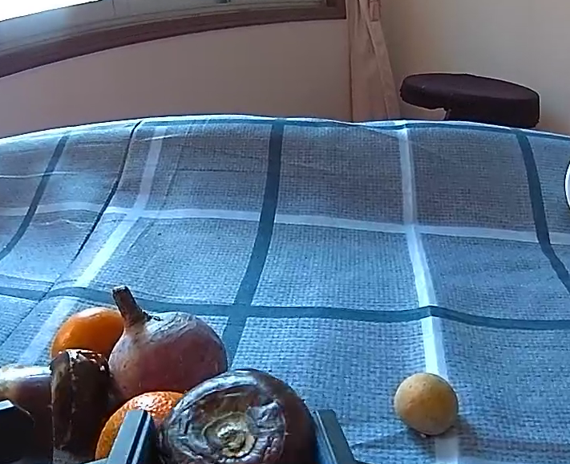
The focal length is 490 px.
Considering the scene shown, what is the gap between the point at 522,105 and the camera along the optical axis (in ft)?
5.671

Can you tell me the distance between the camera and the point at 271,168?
0.385 meters

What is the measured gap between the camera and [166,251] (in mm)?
329

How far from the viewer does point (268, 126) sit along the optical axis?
40.8 cm

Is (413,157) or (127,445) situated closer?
(127,445)

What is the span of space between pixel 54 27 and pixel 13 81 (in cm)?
22.1

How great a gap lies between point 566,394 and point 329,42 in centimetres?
221.0

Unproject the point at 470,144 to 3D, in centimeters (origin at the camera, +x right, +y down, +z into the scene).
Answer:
(14.9, -7.2, 37.2)

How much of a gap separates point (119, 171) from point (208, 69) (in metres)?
1.370

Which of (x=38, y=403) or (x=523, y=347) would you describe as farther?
(x=523, y=347)

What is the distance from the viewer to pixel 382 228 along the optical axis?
0.348m

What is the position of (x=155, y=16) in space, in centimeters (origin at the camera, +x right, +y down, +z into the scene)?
(-40.1, -71.7, 146.8)

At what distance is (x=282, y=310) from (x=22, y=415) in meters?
0.170

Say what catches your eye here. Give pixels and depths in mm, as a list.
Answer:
- round dark fruit [233, 445]: 98 mm

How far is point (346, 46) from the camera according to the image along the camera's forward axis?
2294 mm

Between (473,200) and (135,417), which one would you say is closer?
(135,417)

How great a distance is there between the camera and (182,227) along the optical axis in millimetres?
352

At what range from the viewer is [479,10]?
207.5 cm
